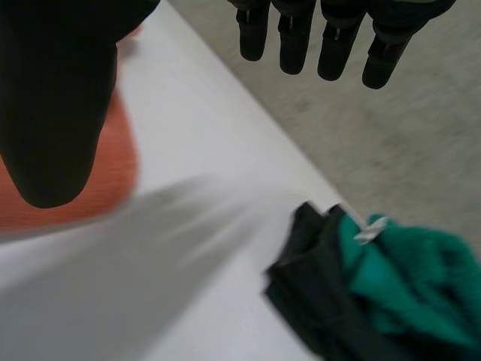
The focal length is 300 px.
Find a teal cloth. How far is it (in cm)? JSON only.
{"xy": [416, 277], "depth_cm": 22.3}
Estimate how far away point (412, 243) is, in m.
0.235
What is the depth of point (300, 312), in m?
0.256
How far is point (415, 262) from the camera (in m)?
0.226
